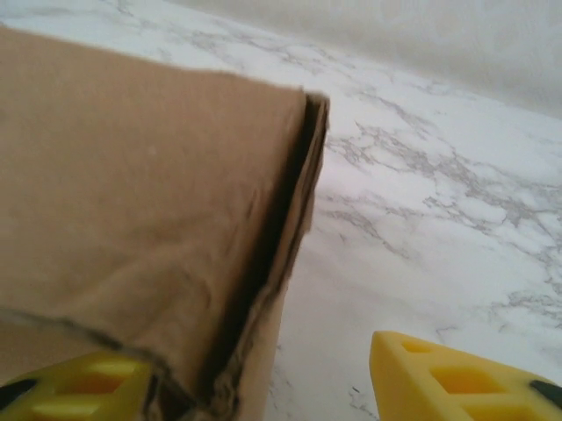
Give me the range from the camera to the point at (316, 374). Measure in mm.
183 millimetres.

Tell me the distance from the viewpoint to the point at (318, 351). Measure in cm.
19.1 centimetres.

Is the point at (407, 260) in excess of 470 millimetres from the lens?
No.

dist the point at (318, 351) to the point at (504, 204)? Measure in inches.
8.0 inches.

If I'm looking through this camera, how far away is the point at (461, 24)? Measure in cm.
37.6 centimetres.

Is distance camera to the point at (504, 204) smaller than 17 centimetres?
No.

